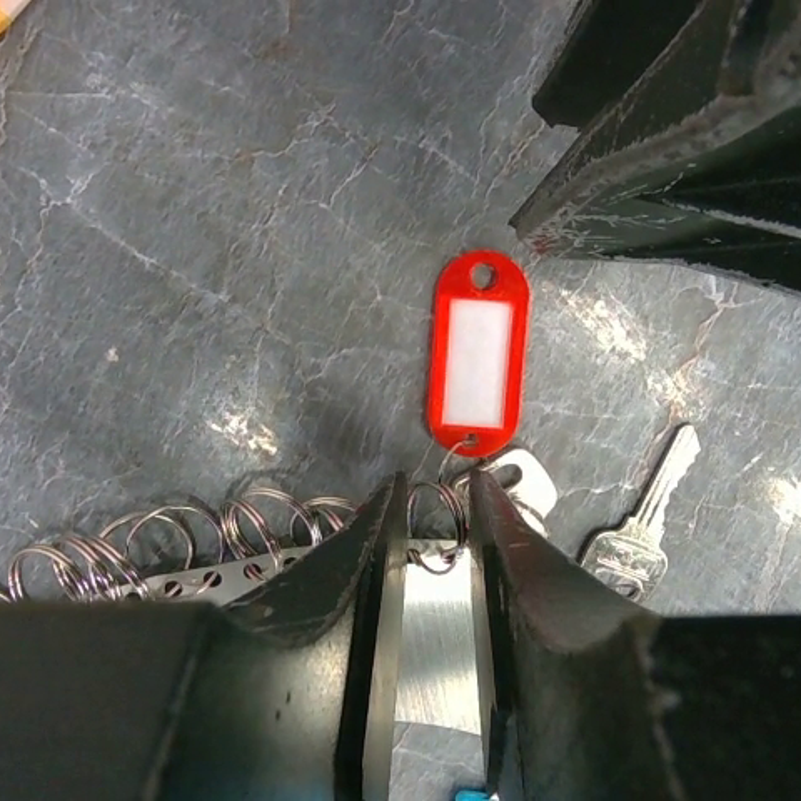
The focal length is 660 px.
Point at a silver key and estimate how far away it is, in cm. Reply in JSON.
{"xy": [644, 518], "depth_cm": 17.4}
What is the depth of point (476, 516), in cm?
13.4
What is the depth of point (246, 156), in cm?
14.2
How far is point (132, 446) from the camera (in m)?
0.15
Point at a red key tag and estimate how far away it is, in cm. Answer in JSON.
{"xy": [479, 347], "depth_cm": 15.6}
